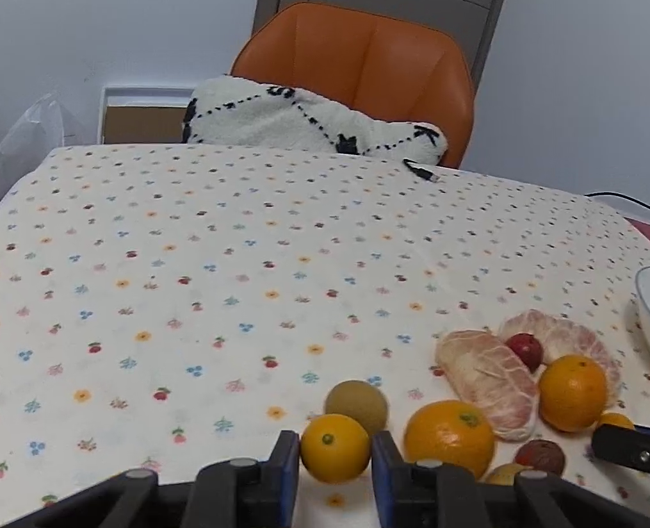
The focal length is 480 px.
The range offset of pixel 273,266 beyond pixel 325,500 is 13.2 cm.
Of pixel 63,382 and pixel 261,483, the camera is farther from pixel 63,382.
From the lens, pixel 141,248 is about 29.1 cm away.
